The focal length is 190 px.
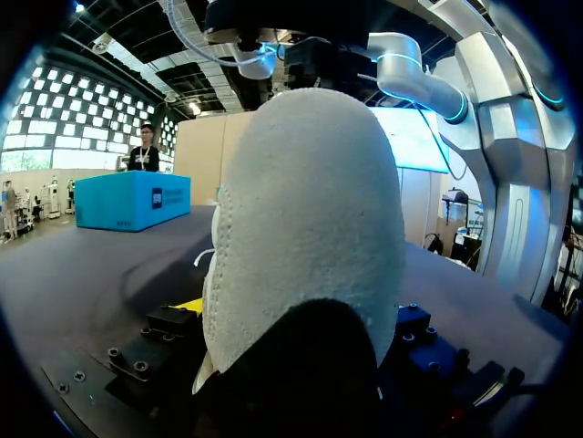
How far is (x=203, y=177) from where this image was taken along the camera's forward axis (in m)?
2.37

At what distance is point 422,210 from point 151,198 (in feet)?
9.46

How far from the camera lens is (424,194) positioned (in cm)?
220.5

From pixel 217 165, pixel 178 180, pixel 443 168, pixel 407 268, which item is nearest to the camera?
pixel 407 268

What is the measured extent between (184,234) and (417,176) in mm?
2739

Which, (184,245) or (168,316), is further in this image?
(184,245)

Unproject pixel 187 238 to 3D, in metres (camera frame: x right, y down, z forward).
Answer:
(-0.202, 0.030, 0.339)

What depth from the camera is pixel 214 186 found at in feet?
7.88

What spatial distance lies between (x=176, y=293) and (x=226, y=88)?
6.23m

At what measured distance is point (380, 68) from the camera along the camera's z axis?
323 millimetres

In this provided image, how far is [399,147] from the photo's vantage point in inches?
62.20

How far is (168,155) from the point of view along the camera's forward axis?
5.26 meters

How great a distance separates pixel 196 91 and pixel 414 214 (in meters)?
6.84

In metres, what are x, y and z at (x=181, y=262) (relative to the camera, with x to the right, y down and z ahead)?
(-0.146, 0.052, 0.227)

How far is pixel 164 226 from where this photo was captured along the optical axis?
0.42 m

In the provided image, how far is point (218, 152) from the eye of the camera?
90.62 inches

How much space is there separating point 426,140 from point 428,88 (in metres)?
1.51

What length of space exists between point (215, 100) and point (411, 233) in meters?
6.73

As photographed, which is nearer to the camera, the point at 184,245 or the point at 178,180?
the point at 184,245

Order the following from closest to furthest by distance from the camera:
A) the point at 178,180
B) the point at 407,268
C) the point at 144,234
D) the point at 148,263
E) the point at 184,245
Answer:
the point at 148,263, the point at 407,268, the point at 184,245, the point at 144,234, the point at 178,180

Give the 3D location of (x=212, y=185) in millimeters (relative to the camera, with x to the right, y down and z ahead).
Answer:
(-1034, -503, 2396)

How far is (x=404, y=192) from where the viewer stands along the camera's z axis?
221.3 centimetres

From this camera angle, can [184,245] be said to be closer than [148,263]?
No
